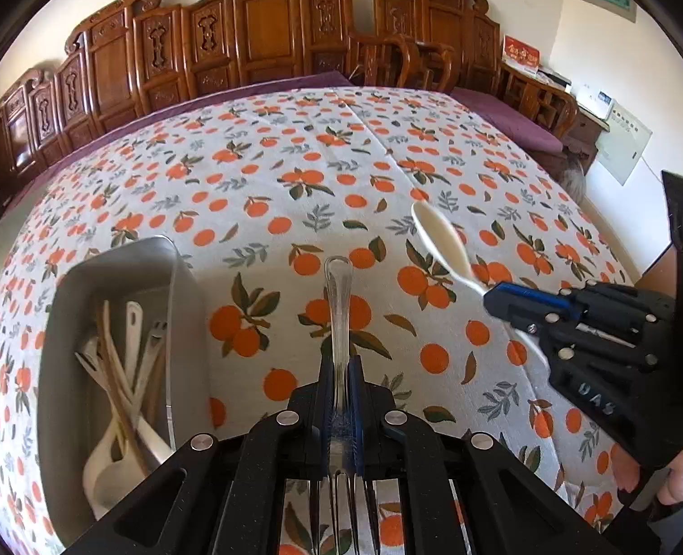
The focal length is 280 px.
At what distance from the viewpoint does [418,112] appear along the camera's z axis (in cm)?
42.9

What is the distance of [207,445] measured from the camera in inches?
2.38

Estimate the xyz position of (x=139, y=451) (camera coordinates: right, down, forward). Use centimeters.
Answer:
(-11.7, 9.8, 10.3)

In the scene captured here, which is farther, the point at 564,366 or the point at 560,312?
the point at 560,312

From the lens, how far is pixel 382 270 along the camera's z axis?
21.1cm

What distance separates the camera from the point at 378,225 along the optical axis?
24.0 centimetres

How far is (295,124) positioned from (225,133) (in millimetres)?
107

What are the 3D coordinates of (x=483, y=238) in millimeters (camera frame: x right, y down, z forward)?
(136, -38, 239)

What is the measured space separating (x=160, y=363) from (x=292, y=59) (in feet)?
3.917

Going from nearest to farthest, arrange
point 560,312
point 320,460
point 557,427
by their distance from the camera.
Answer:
point 320,460, point 560,312, point 557,427

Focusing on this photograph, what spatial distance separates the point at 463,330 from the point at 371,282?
0.251 ft

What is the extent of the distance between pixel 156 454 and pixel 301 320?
0.128 m

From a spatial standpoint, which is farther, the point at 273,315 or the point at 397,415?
the point at 273,315

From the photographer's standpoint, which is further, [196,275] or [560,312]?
[196,275]

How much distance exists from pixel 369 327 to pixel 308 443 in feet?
0.383

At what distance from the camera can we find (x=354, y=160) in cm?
30.3

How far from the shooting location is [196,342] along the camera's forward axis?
151 mm

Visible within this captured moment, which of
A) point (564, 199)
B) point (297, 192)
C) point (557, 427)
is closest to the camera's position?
point (557, 427)

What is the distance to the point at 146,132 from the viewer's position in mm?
398

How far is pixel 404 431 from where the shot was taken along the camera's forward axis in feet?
0.230

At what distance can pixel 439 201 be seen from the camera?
268 mm

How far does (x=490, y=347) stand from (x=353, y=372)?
126 mm

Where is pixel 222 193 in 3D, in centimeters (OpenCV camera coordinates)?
(-12.4, -8.9, 26.2)
